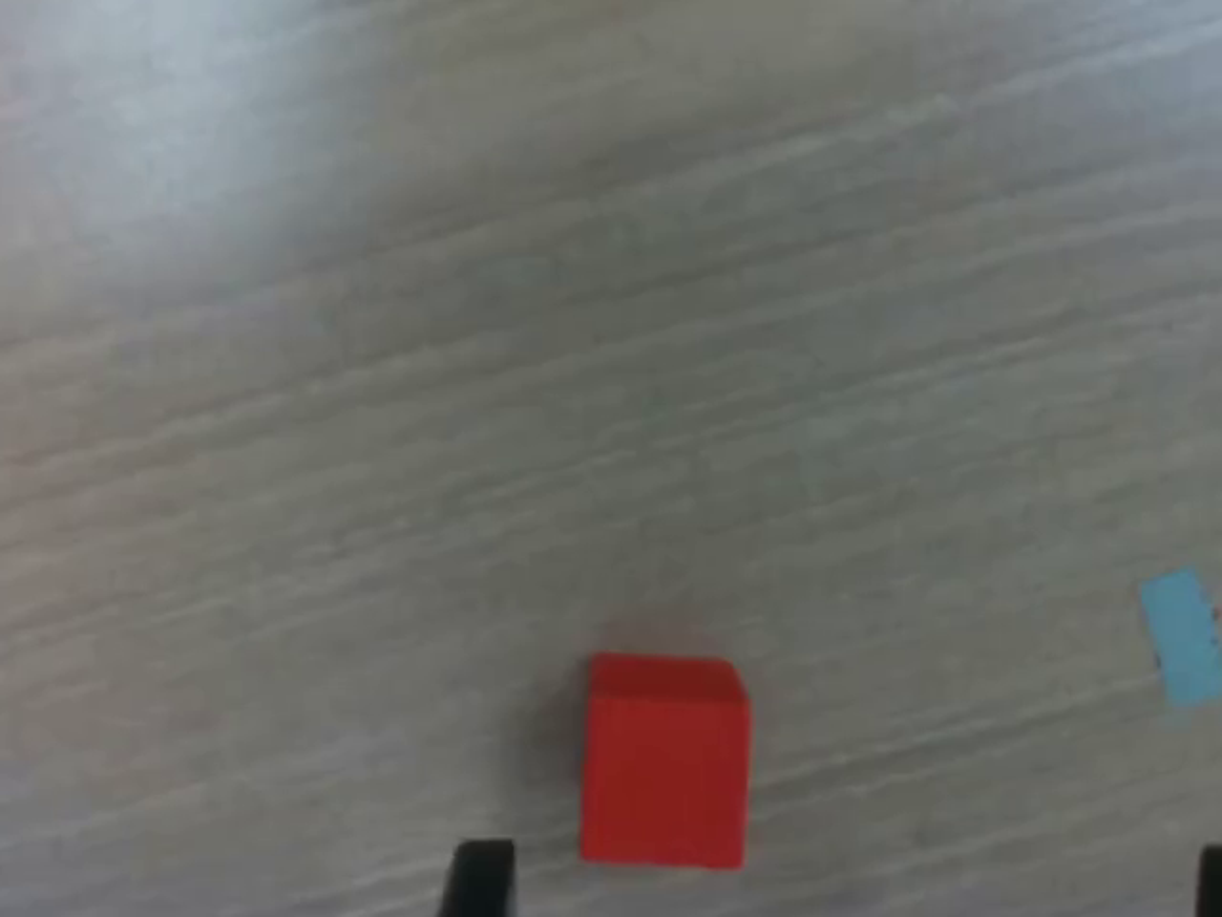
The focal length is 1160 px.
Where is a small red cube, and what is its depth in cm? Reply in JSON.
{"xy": [669, 721], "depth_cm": 17.5}
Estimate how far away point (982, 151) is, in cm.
19.0
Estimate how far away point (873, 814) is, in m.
0.205
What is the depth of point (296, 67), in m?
0.186
